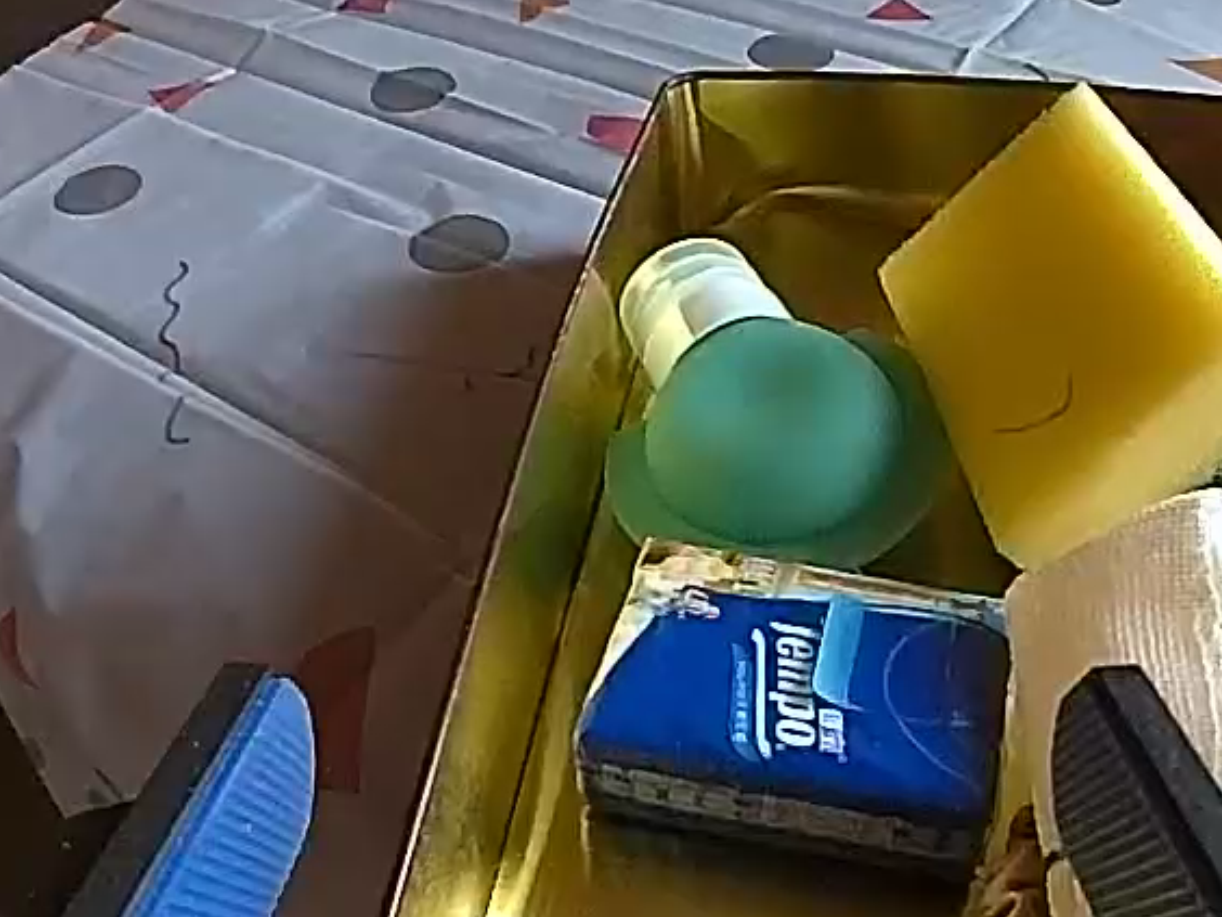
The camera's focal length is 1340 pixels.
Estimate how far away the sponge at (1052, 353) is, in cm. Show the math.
Actual size ≈ 6.7 cm
Edges: (946, 430), (1216, 237)
Size in pixels = √((1216 - 946)² + (430 - 237)²) = 332 px
Depth = focal length × actual size / size in pixels = 1340 × 6.7 / 332 = 27.0 cm
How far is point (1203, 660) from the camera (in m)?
0.201
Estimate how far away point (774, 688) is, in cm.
22.5
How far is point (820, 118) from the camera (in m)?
0.362
